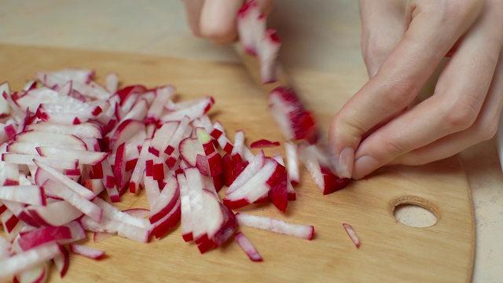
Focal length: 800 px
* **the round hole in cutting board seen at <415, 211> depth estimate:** 35.7 cm
